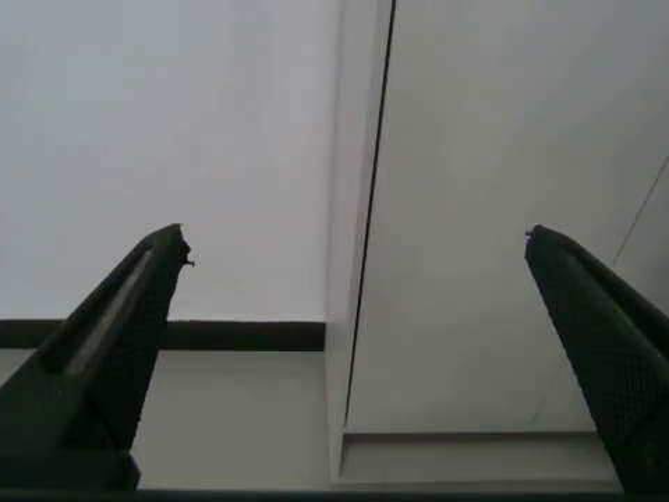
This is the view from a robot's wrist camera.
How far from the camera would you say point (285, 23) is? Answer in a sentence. That's 18.4 inches.
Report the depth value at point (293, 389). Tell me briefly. Roughly 24.8 inches from the viewpoint.
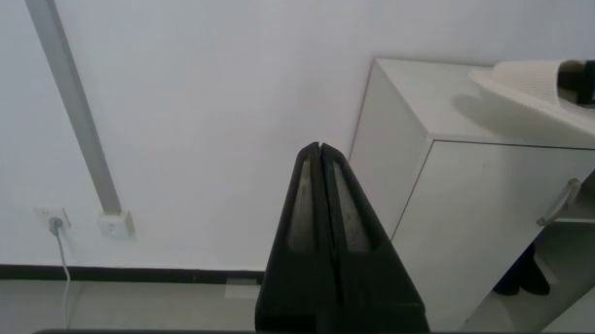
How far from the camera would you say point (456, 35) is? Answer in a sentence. That's 20.4 inches.
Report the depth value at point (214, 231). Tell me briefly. Roughly 27.8 inches from the viewpoint.
